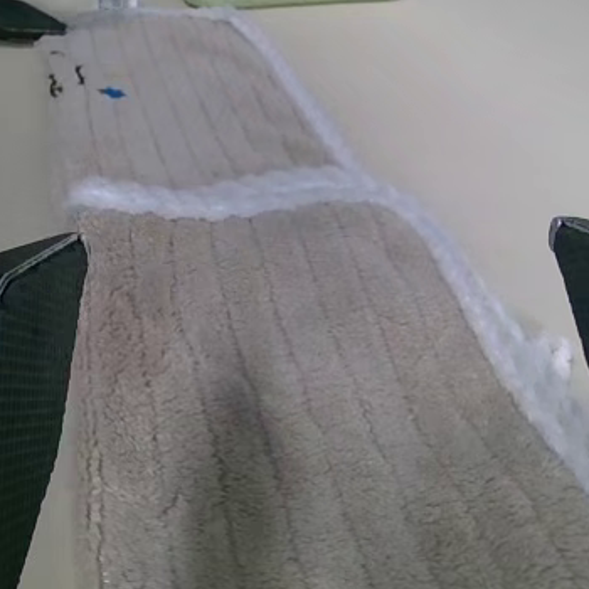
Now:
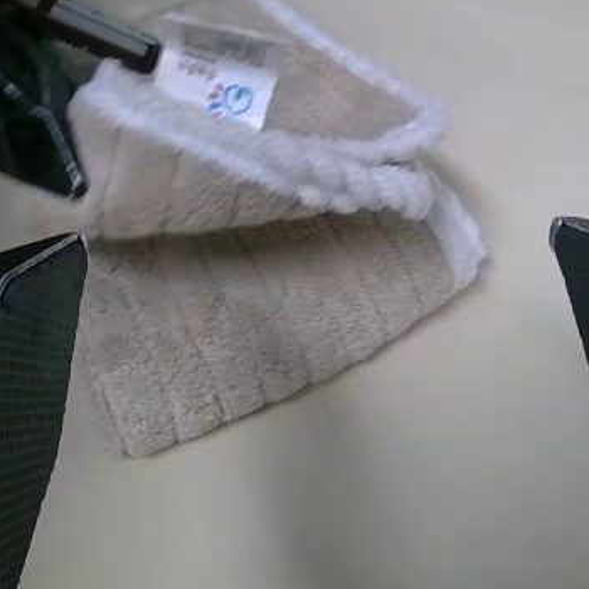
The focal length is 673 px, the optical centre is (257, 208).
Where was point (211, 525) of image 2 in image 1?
out of view
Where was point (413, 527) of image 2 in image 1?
out of view
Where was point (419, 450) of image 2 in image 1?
out of view
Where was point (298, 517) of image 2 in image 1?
out of view
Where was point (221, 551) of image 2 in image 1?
out of view
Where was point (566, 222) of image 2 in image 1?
on the gripper
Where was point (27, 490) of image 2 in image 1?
on the gripper
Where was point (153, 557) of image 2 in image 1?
out of view
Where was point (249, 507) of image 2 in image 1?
out of view
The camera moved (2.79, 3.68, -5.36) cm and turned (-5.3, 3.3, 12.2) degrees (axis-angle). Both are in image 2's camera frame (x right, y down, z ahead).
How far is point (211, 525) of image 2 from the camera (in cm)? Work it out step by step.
In image 1: out of view, so can't triangulate
Depth: about 15.5 cm
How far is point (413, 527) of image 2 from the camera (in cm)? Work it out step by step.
In image 1: out of view, so can't triangulate
Depth: about 15.2 cm
